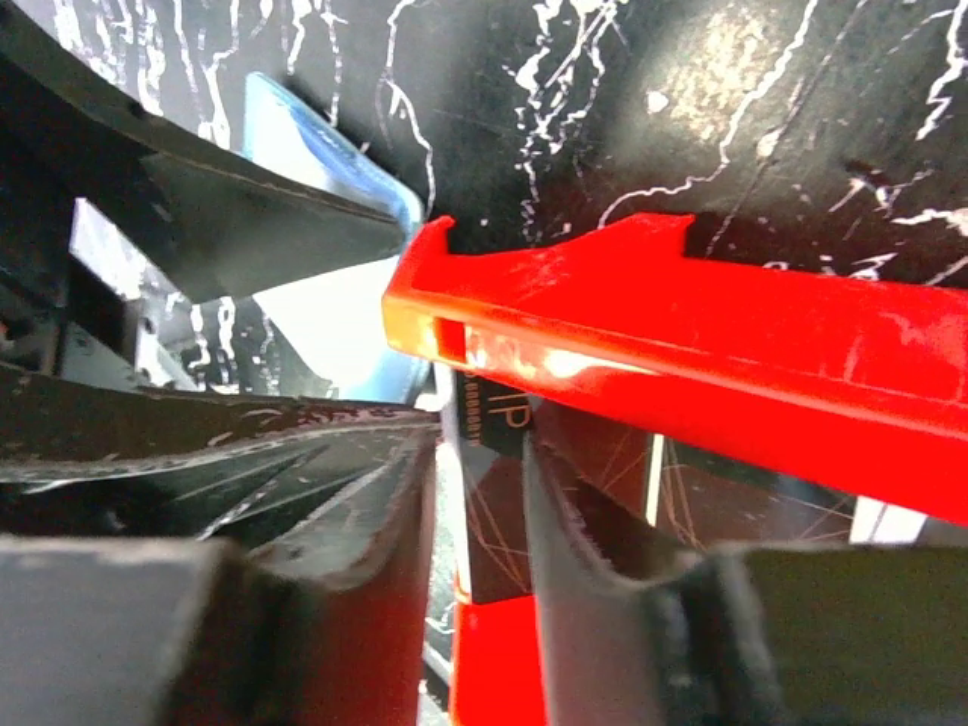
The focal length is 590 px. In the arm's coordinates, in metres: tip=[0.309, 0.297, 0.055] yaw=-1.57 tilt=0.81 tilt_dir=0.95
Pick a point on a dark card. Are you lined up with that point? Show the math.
Dark card: at (492, 522)
Going straight down, the gripper lands at: (484, 445)
Error right in the image ≈ 0.002 m
Error up in the image ≈ -0.024 m
Image right, in the arm's axes = (cos(yaw), sin(yaw)) = (cos(-1.57), sin(-1.57)) = (0.001, -1.000)
Image up, in the arm's axes = (-sin(yaw), cos(yaw)) = (1.000, 0.001)
Move = error right · image right + error up · image up = 0.002 · (0.001, -1.000) + (-0.024) · (1.000, 0.001) = (-0.024, -0.002) m
Target = tip + move = (0.309, 0.297) + (-0.024, -0.002) = (0.285, 0.295) m
Distance to move = √((-0.024)² + (-0.002)²) = 0.024 m
Lined up (within 0.02 m)? 0.024 ≥ 0.02, so no
